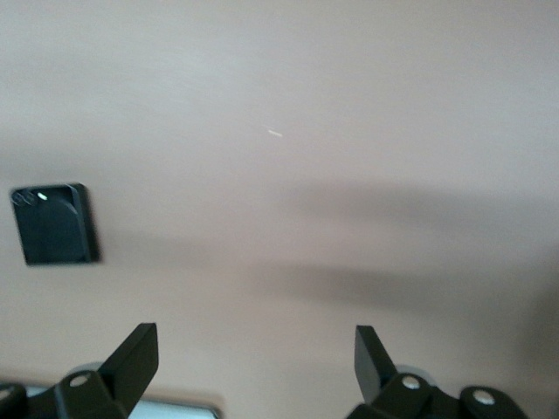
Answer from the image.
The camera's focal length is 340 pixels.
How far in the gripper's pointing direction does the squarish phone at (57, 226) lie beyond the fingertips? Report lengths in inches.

About 7.1 inches

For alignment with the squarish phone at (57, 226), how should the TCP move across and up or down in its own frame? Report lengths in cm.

Left 21.4 centimeters / up 2.3 centimeters

